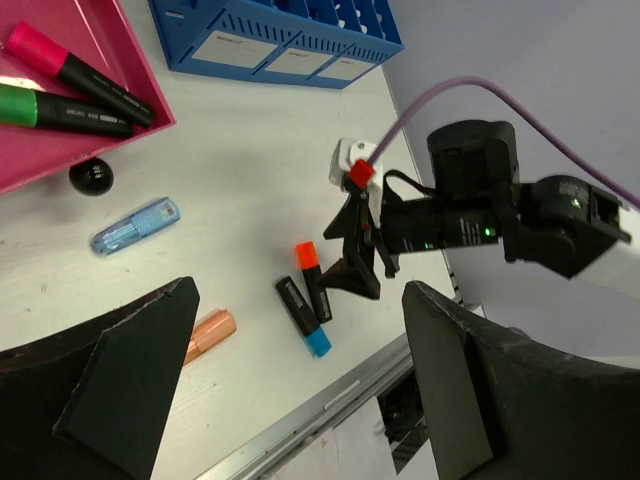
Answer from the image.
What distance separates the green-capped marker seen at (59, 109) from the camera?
Roughly 28.5 centimetres.
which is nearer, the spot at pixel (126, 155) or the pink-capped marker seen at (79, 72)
The pink-capped marker seen at (79, 72) is in front.
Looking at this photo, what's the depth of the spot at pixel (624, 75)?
The camera is 59.2 centimetres from the spot at pixel (624, 75).
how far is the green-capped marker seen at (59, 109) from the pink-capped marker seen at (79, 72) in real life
Estimated: 3.3 centimetres.
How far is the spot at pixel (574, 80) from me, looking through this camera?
It's 63.2 centimetres away.
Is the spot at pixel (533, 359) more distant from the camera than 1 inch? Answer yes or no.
Yes.
